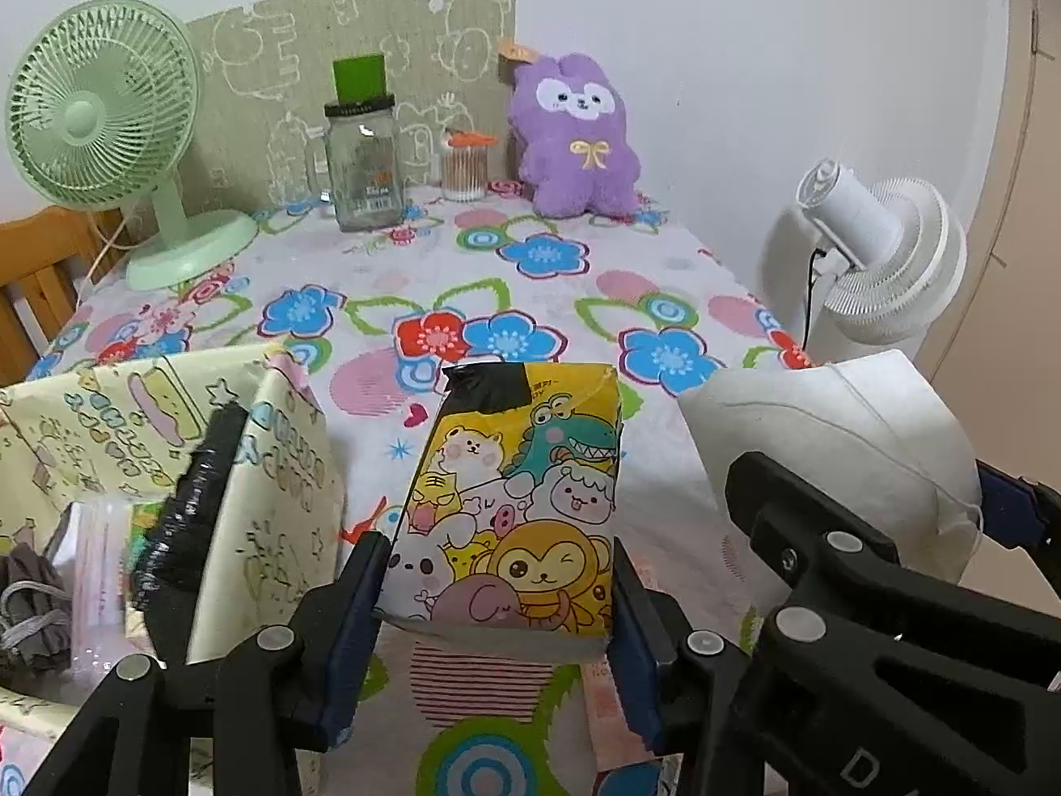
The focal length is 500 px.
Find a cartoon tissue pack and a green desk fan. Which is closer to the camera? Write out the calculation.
Cartoon tissue pack: pixel (500, 556), depth ≈ 10.0 cm
Green desk fan: pixel (137, 103), depth ≈ 28.2 cm
Depths: 10.0 < 28.2
Closer: cartoon tissue pack
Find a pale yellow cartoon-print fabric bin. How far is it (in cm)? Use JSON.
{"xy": [141, 425], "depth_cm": 18.9}
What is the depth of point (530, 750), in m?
0.158
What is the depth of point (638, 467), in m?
0.257
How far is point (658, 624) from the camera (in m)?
0.079
